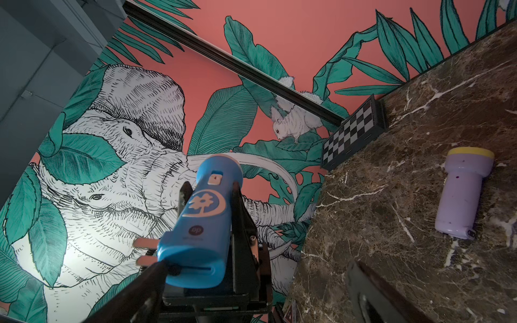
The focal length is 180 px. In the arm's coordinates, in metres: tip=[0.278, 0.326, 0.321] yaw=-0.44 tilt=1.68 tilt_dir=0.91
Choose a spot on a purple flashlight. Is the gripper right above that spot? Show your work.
Purple flashlight: pixel (469, 162)
Where the gripper would land: (257, 269)
Error right in the picture ~ 0.154 m
Error up in the picture ~ 0.173 m
Picture right, in the arm's axes = (cos(yaw), sin(yaw)) = (cos(-0.44), sin(-0.44)) = (0.905, -0.426)
Picture up, in the arm's axes = (-sin(yaw), cos(yaw)) = (0.426, 0.905)
Move = error right * picture right + error up * picture up = 0.154 * (0.905, -0.426) + 0.173 * (0.426, 0.905) = (0.213, 0.091) m
Goal = tip + move = (0.278, 0.326) + (0.213, 0.091) = (0.491, 0.417) m
Distance to move = sqrt(0.213**2 + 0.091**2) = 0.232 m
Lined up (within 0.02 m)? 0.232 >= 0.02, so no
